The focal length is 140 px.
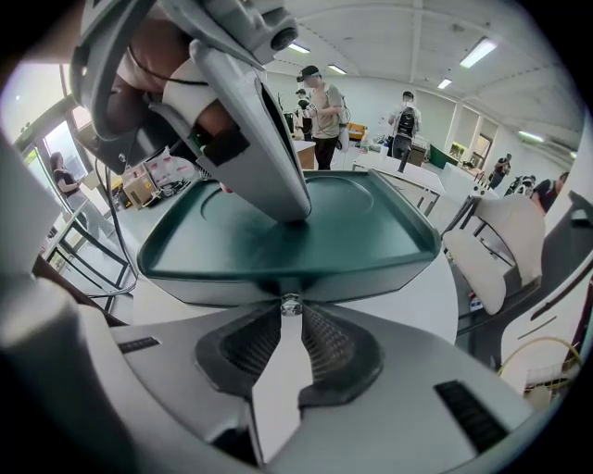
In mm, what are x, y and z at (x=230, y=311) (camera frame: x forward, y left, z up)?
(76, 40, -49)

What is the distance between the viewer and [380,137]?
409.8 centimetres

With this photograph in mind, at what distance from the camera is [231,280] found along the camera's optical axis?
83 millimetres

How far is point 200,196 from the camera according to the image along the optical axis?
14.6 cm

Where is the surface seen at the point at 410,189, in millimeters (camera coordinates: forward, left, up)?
(818, -839, 313)

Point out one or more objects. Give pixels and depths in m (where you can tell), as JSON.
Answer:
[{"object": "small silver catch", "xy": [290, 303]}, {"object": "lid", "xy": [277, 235], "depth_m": 0.105}]

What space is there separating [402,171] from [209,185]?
3.811 feet

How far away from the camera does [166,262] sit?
99mm

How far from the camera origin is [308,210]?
100mm

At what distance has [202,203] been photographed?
13.8 centimetres

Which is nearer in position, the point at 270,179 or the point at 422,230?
the point at 270,179

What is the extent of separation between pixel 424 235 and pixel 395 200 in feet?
0.162

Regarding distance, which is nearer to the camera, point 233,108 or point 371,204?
point 233,108

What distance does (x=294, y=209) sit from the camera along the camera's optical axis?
0.095 m

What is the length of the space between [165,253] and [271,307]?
4.76 inches

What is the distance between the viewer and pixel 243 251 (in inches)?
3.81

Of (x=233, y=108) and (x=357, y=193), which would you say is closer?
(x=233, y=108)

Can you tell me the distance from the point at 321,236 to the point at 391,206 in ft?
0.290
